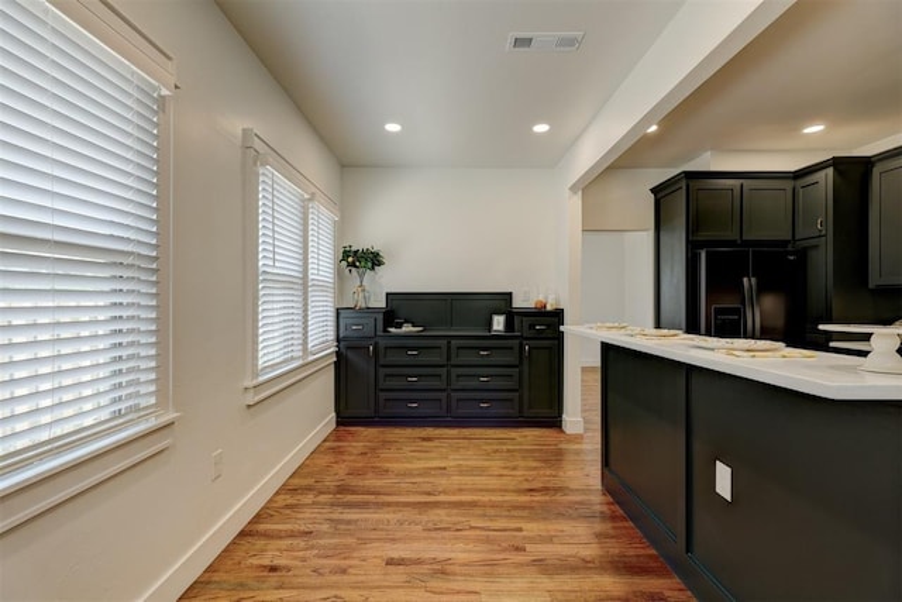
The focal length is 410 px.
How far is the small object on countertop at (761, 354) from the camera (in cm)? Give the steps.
Endpoints: (720, 352), (816, 353)
Real size ≈ 34.0 cm
Size in the image = √((816 - 720)² + (353 - 352)²) = 96 px
Depth = focal length × real size / size in the image = 410 × 34.0 / 96 = 145.2 cm
